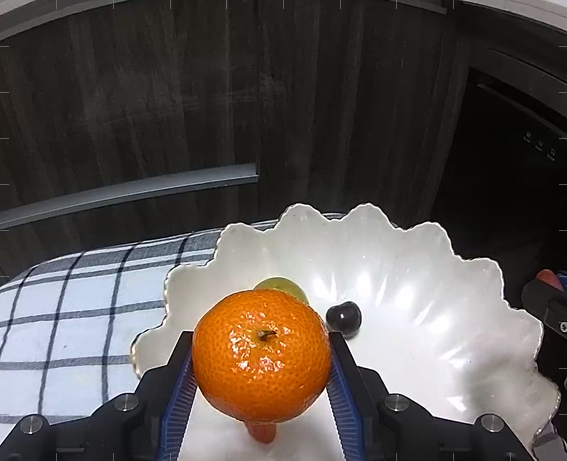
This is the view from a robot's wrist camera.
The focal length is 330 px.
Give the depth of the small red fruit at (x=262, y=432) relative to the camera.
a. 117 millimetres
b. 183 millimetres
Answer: b
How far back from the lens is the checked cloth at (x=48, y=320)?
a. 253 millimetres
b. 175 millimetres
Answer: a
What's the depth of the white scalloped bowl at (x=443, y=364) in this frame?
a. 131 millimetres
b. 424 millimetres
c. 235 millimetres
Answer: c
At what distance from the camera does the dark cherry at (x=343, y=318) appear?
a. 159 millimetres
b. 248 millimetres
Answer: b
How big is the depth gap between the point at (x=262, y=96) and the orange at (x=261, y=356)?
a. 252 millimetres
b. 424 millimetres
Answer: b
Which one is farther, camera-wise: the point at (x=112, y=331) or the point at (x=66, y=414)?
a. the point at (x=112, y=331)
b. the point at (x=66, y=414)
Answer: a
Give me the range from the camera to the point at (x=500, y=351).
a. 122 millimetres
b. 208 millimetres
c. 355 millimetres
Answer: b
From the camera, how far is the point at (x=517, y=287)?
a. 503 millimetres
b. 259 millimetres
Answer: a
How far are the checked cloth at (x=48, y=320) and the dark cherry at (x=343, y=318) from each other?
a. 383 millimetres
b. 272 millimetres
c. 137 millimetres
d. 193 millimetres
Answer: b
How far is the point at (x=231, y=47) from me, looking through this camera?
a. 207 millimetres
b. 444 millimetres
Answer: b
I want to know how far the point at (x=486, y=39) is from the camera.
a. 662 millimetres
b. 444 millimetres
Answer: b
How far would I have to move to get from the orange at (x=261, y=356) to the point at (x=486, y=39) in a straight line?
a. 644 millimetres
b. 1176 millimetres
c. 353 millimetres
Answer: a
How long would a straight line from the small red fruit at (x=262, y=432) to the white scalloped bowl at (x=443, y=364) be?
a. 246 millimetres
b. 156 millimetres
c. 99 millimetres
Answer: b
